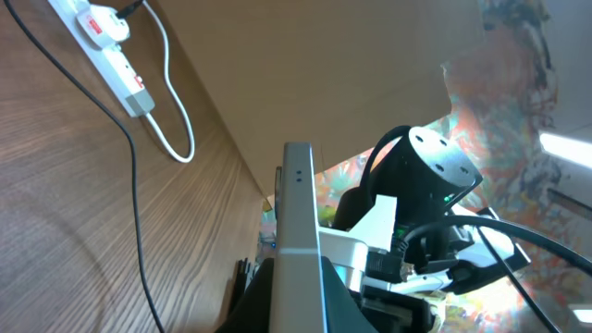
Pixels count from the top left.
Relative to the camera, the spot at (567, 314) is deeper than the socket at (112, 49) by 101 inches.
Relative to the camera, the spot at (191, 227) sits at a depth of 19 inches.
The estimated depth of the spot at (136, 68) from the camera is 21 inches.
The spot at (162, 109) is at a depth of 22 inches.
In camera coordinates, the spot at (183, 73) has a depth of 29 inches.
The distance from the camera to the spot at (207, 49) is 32 inches.
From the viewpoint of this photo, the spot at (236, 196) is 29 inches away.
